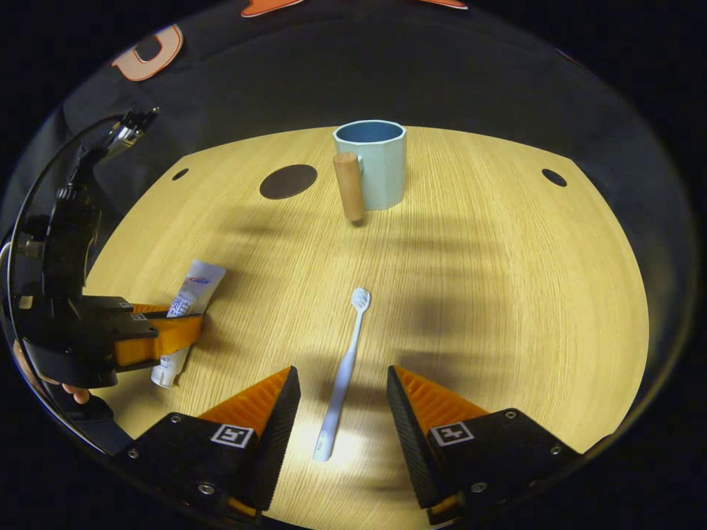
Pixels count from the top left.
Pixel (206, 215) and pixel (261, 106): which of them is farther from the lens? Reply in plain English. Looking at pixel (206, 215) and pixel (261, 106), the one further back is pixel (261, 106).
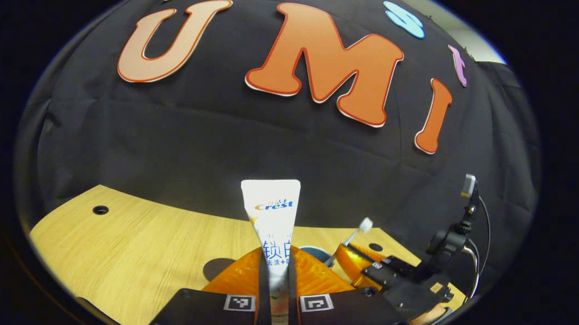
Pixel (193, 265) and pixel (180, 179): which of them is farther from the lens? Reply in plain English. Looking at pixel (193, 265) and pixel (180, 179), the one further back is pixel (180, 179).
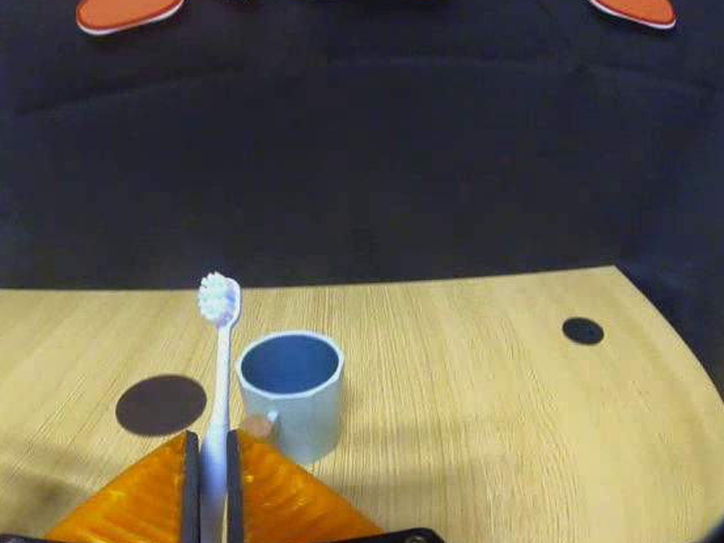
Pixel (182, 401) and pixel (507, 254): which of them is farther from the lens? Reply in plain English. Looking at pixel (182, 401) and pixel (507, 254), the one further back is pixel (507, 254).
